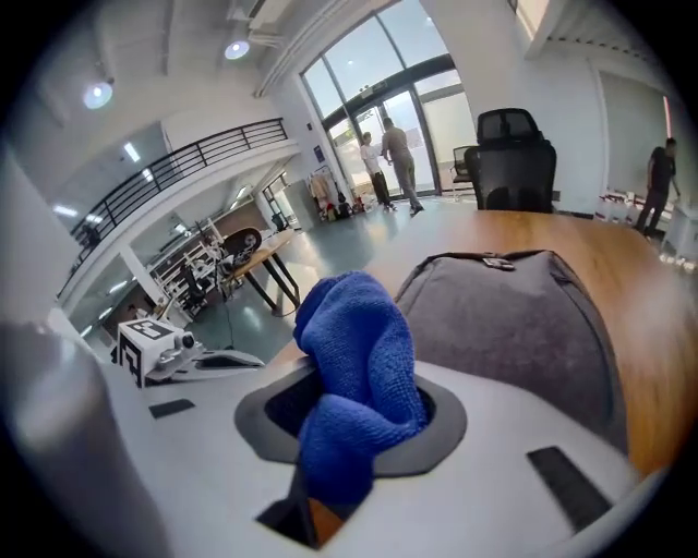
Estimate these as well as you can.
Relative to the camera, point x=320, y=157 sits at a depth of 4.2 m.
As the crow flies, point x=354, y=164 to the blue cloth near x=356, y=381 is 5.1 m.
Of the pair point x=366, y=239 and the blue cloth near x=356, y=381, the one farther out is point x=366, y=239.
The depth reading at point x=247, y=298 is 2.8 m.
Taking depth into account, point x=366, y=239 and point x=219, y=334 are 2.9 m apart.
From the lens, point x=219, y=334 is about 2.1 m away.
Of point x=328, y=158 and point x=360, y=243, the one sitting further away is point x=328, y=158.
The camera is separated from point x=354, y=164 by 4.1 m.
